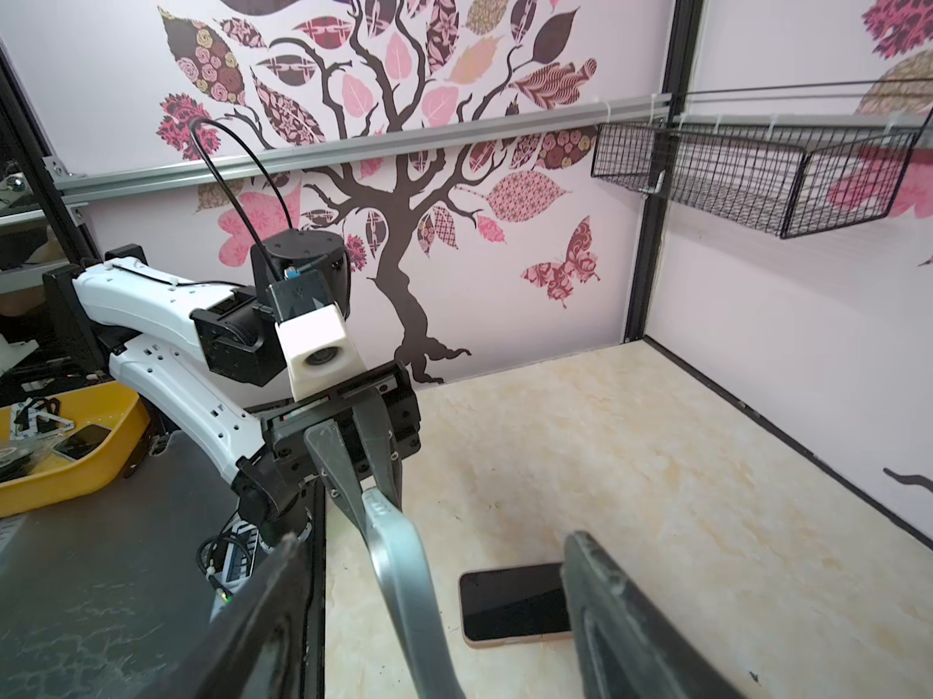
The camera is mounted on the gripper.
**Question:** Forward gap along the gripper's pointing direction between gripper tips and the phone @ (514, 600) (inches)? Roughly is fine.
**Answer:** The phone @ (514, 600) lies ahead of the gripper tips, along the gripper axis, by 8 in.

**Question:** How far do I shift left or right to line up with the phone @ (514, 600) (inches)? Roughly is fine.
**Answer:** The left/right gap between the gripper fingers and the phone @ (514, 600) measures 4 in to the right.

